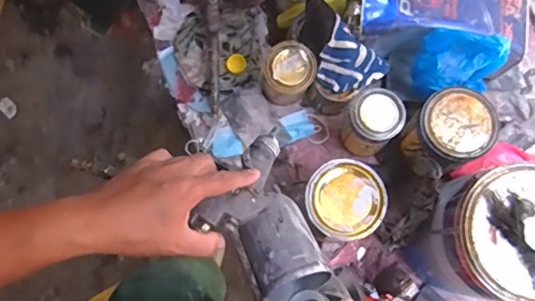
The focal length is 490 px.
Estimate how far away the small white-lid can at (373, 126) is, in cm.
71.4
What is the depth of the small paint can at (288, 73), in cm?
72.5
